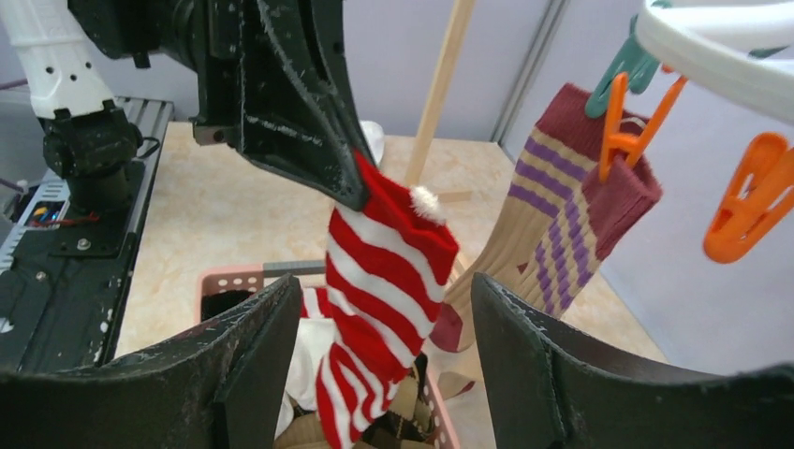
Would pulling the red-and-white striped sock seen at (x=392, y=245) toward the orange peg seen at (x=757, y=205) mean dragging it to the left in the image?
no

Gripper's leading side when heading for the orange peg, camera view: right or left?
right

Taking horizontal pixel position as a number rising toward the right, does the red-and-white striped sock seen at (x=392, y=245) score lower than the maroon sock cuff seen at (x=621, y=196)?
yes

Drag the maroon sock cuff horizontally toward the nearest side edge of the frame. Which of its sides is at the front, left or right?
right

